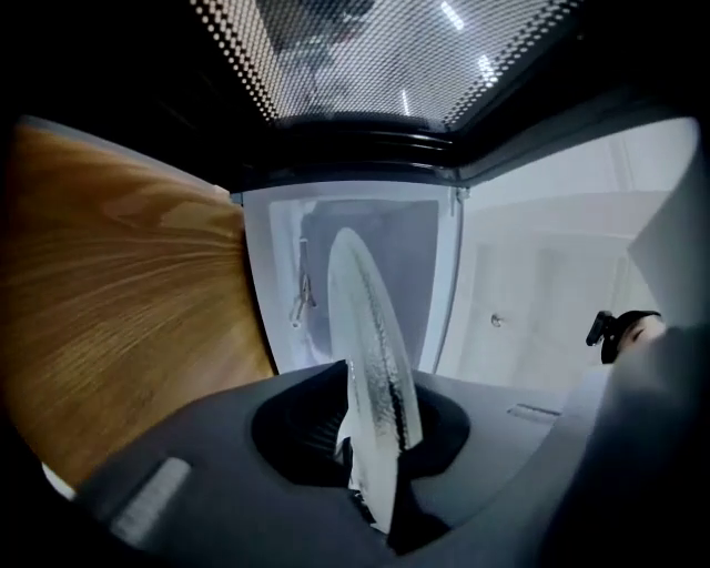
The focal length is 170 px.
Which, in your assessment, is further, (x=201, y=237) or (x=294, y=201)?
(x=294, y=201)

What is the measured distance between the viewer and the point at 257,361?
7.65 inches

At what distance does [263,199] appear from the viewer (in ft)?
0.472

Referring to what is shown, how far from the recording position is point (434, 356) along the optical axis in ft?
0.736

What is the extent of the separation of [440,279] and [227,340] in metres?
0.246

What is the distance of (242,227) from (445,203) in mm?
232

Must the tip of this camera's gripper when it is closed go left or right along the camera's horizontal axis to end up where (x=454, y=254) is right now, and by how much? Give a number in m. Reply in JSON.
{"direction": "right", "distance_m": 0.108}

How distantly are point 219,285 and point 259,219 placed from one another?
0.077 m

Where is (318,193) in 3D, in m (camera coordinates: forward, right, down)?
(0.150, -0.035, -0.085)

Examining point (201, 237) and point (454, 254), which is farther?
point (454, 254)

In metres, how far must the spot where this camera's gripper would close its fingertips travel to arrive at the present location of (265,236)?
0.147

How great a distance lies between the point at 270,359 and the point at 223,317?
0.397 feet

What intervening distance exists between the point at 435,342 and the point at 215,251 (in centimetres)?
28.6

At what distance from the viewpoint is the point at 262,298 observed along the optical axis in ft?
0.584

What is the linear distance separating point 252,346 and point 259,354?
0.068ft

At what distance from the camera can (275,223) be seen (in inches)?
6.26

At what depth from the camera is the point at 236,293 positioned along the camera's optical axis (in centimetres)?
16.6

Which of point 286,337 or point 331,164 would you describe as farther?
point 286,337

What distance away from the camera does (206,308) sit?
11.9cm

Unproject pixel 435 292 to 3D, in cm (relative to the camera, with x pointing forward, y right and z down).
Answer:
(19.1, 9.8, 1.5)

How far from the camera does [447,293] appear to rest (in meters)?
0.192

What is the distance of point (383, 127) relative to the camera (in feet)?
0.286

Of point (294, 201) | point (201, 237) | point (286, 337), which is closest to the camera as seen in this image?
point (201, 237)

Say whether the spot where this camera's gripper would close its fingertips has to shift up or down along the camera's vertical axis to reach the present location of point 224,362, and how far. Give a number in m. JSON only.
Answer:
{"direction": "down", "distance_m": 0.029}

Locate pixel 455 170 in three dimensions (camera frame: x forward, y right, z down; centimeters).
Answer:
(12.2, 9.1, -10.0)

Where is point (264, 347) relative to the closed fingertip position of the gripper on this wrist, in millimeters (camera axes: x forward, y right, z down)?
(106, -139, 45)

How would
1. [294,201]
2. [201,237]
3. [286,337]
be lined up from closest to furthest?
[201,237] < [294,201] < [286,337]
